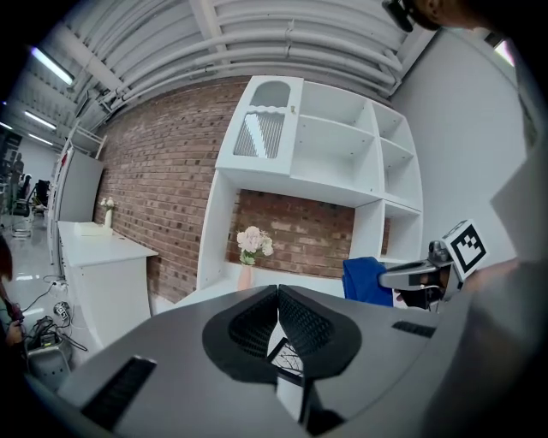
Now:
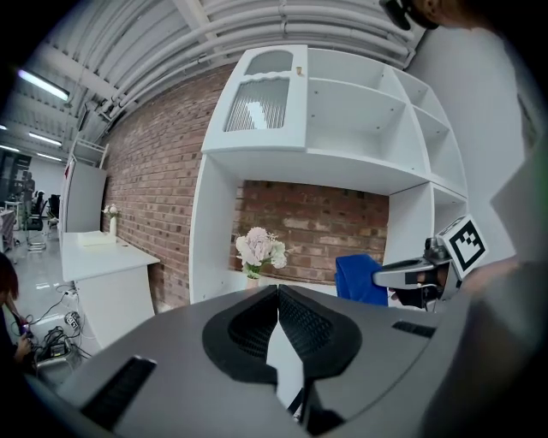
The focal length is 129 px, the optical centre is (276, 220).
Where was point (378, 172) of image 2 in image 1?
[341, 192]
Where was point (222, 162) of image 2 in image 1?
[229, 176]
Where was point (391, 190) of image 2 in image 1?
[357, 204]
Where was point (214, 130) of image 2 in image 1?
[226, 152]
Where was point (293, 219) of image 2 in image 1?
[279, 222]
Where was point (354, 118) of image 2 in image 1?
[333, 146]
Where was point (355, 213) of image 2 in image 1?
[328, 220]
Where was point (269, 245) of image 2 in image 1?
[261, 239]
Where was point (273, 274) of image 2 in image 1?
[261, 266]
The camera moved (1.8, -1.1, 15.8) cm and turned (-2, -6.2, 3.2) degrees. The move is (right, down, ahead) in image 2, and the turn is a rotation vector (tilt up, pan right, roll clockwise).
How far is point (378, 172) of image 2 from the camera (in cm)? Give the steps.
In image 1: (341, 192)
Lens distortion: too large to triangulate
Depth by eye ~ 31.4 cm
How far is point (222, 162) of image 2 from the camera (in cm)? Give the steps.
In image 1: (229, 176)
Lens distortion: too large to triangulate
Depth by eye ~ 39.4 cm
